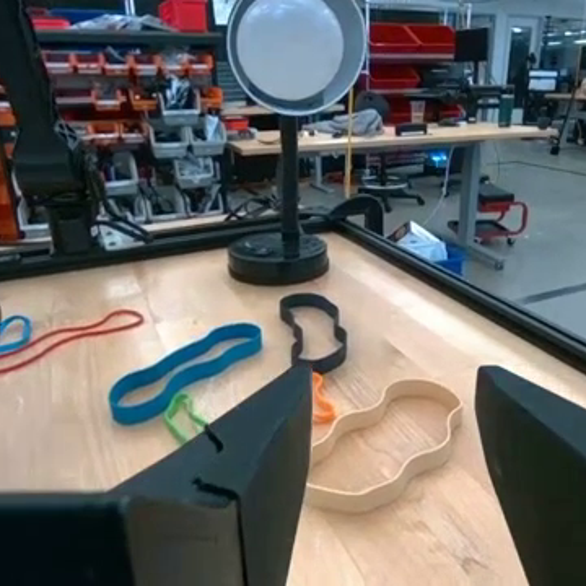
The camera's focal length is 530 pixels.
The desk lamp at (297,39) is on the left or the right of the end effector?
My answer: left.
how far do I still have to push forward to be even with the desk lamp at (297,39)
Report lengths in centimeters.
41.6 cm along the approach axis.
